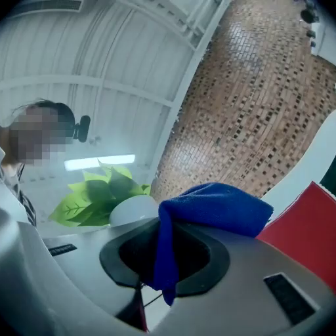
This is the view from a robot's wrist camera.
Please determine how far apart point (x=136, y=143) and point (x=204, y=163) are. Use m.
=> 1.621 metres
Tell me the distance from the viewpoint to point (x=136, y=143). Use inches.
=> 90.5 inches
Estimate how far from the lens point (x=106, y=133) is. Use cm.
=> 170.6 centimetres
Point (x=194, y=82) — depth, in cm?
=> 148.7 centimetres
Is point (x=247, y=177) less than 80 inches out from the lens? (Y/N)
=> Y
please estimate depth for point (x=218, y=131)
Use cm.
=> 135.9 centimetres
